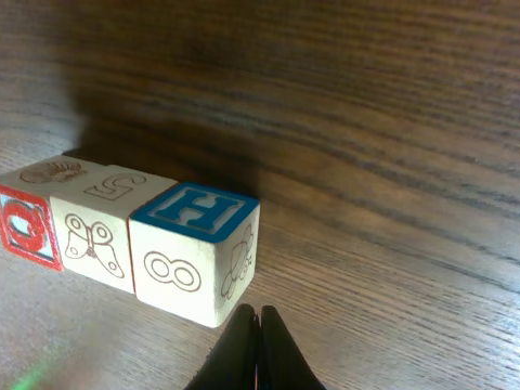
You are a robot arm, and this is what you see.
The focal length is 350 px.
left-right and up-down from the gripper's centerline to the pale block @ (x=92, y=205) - 4.8 centimetres left; 2.5 centimetres up
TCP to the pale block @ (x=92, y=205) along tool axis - 2.1 centimetres
